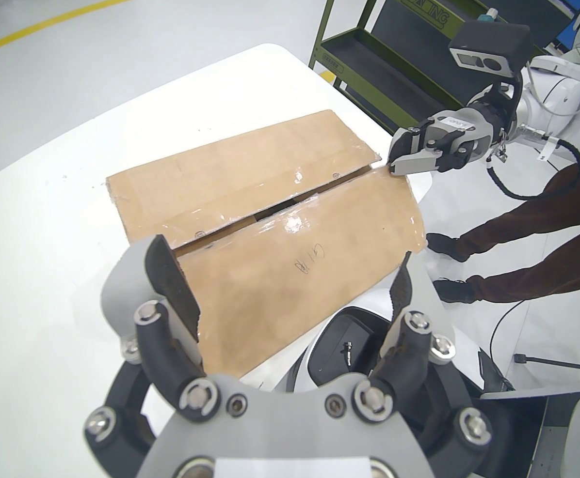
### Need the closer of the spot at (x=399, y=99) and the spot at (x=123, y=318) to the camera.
It looks like the spot at (x=123, y=318) is nearer.

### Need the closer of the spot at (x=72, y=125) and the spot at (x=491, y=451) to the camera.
It looks like the spot at (x=491, y=451) is nearer.

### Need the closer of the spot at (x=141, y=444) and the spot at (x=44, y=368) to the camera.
It looks like the spot at (x=141, y=444) is nearer.

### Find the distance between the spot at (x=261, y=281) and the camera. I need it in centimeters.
The spot at (x=261, y=281) sits about 23.2 centimeters away.

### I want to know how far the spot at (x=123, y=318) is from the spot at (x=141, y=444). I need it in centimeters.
My estimate is 3.9 centimeters.

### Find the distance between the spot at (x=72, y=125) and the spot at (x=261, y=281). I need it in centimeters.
That's roughly 149.6 centimeters.

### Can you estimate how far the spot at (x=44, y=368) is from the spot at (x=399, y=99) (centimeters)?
About 135.1 centimeters.

